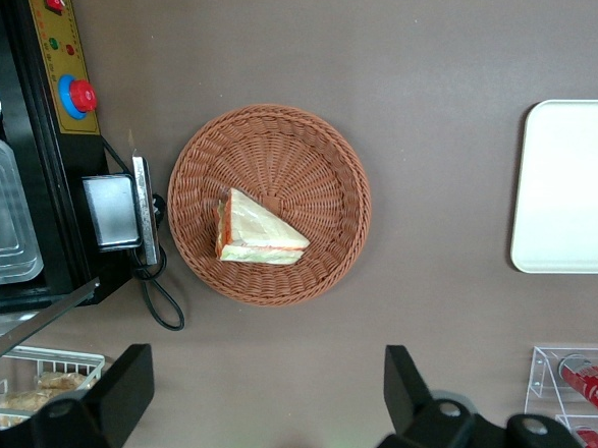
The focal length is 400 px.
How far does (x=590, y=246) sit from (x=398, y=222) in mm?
306

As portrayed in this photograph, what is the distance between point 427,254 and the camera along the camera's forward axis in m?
0.63

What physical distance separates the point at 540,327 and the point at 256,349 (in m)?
0.48

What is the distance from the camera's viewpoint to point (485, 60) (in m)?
0.57

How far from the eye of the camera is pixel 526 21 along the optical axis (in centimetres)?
55.7

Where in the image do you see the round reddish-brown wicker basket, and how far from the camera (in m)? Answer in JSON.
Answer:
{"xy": [300, 149], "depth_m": 0.585}

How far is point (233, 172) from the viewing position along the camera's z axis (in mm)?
596

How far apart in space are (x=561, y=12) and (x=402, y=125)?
265mm

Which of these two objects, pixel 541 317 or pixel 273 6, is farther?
pixel 541 317

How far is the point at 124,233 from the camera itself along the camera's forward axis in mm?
585

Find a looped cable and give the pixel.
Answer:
(161, 301)

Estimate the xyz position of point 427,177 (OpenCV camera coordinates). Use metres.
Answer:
(0.197, -0.071, 0.606)

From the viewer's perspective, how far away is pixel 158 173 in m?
0.61

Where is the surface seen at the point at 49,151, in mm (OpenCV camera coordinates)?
(-308, -90, 487)

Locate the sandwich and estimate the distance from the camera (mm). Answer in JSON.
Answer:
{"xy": [258, 235], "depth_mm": 529}

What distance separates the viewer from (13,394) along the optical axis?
2.157 feet

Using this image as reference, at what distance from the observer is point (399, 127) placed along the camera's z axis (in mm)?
592

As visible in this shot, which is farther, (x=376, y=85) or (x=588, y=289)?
(x=588, y=289)

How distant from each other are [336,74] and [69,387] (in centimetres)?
65.3

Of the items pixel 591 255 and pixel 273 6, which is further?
pixel 591 255

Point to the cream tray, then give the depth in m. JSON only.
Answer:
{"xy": [574, 187], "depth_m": 0.600}
